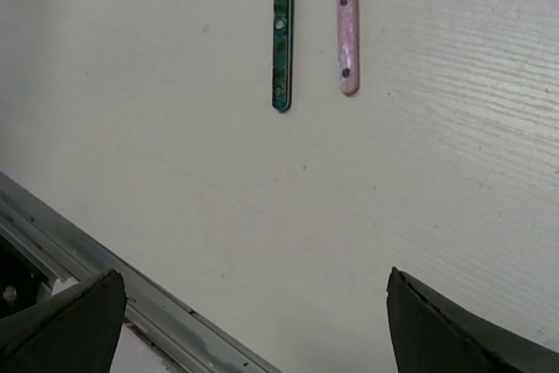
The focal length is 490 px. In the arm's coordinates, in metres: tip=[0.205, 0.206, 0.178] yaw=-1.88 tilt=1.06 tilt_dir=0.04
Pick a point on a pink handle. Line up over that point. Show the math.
Pink handle: pixel (352, 0)
Spot straight below the gripper: (413, 272)
Error right in the picture ≈ -0.031 m
Error up in the picture ≈ 0.171 m
Picture right, in the arm's axes = (cos(yaw), sin(yaw)) = (cos(-1.88), sin(-1.88)) = (-0.304, -0.953)
Picture up, in the arm's axes = (-sin(yaw), cos(yaw)) = (0.953, -0.304)
Move = error right · picture right + error up · picture up = -0.031 · (-0.304, -0.953) + 0.171 · (0.953, -0.304) = (0.172, -0.022) m
Target = tip + move = (0.205, 0.206) + (0.172, -0.022) = (0.377, 0.184) m
Length of the move = √(0.172² + (-0.022)²) = 0.173 m
Lined up already (within 0.02 m)? 0.173 ≥ 0.02, so no
